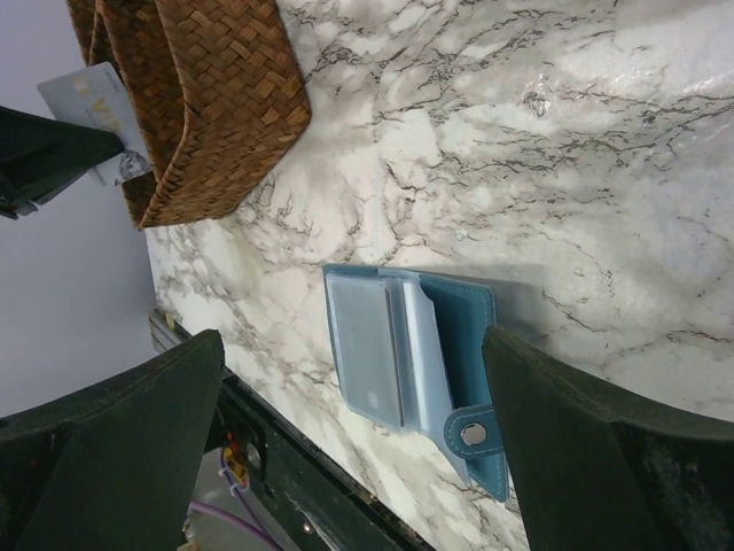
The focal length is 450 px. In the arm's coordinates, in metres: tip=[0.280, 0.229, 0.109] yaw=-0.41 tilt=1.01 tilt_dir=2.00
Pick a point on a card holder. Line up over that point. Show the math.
Card holder: pixel (406, 327)
Where the gripper would land: (493, 290)
Gap right in the image ≈ -0.060 m
Gap up in the image ≈ -0.037 m
Image right, in the arm's axes = (cos(yaw), sin(yaw)) = (cos(-0.41), sin(-0.41)) = (0.917, -0.399)
Image up, in the arm's axes = (-sin(yaw), cos(yaw)) = (0.399, 0.917)
Move = gap right × image right + gap up × image up = -0.060 × (0.917, -0.399) + (-0.037) × (0.399, 0.917) = (-0.070, -0.010) m
Goal = tip + move = (0.280, 0.229) + (-0.070, -0.010) = (0.210, 0.219) m
Length of the move = √((-0.070)² + (-0.010)²) = 0.071 m
Lined up to begin with (within 0.02 m)? 0.071 ≥ 0.02, so no
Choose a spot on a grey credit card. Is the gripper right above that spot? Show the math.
Grey credit card: pixel (87, 98)
Where the gripper would land: (493, 290)
Gap right in the image ≈ -0.295 m
Gap up in the image ≈ 0.102 m
Image right, in the arm's axes = (cos(yaw), sin(yaw)) = (cos(-0.41), sin(-0.41)) = (0.917, -0.399)
Image up, in the arm's axes = (-sin(yaw), cos(yaw)) = (0.399, 0.917)
Move = gap right × image right + gap up × image up = -0.295 × (0.917, -0.399) + 0.102 × (0.399, 0.917) = (-0.230, 0.211) m
Goal = tip + move = (0.280, 0.229) + (-0.230, 0.211) = (0.050, 0.440) m
Length of the move = √((-0.230)² + 0.211²) = 0.312 m
Lined up (within 0.02 m)? 0.312 ≥ 0.02, so no
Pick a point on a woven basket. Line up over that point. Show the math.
Woven basket: pixel (208, 66)
Where the gripper would land: (493, 290)
Gap right in the image ≈ -0.160 m
Gap up in the image ≈ 0.108 m
Image right, in the arm's axes = (cos(yaw), sin(yaw)) = (cos(-0.41), sin(-0.41)) = (0.917, -0.399)
Image up, in the arm's axes = (-sin(yaw), cos(yaw)) = (0.399, 0.917)
Move = gap right × image right + gap up × image up = -0.160 × (0.917, -0.399) + 0.108 × (0.399, 0.917) = (-0.104, 0.163) m
Goal = tip + move = (0.280, 0.229) + (-0.104, 0.163) = (0.176, 0.392) m
Length of the move = √((-0.104)² + 0.163²) = 0.193 m
Lined up to begin with (within 0.02 m)? 0.193 ≥ 0.02, so no
